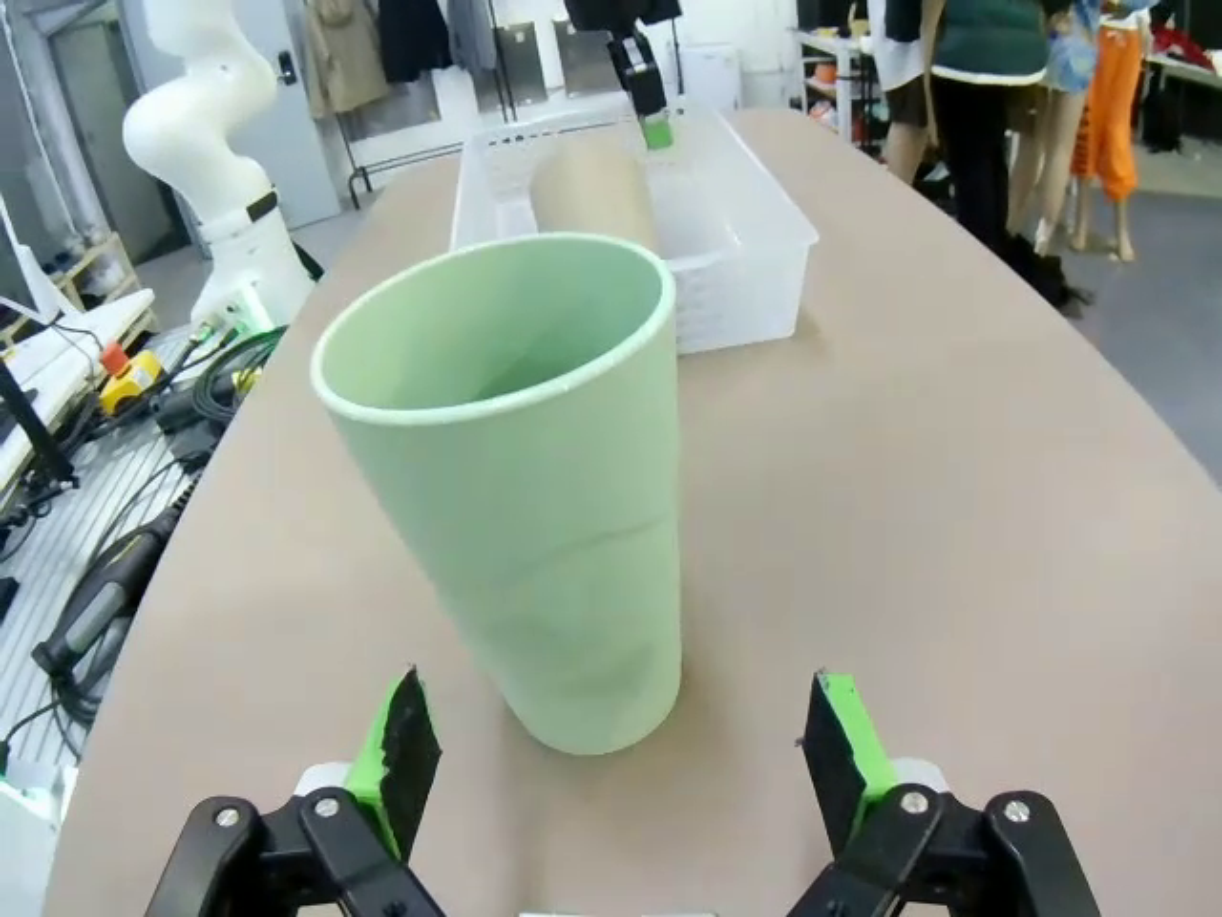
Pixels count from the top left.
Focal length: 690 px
* **the green cup at (526, 480)_width:** 70 mm
* **the green cup at (526, 480) distance from viewpoint:** 134 mm
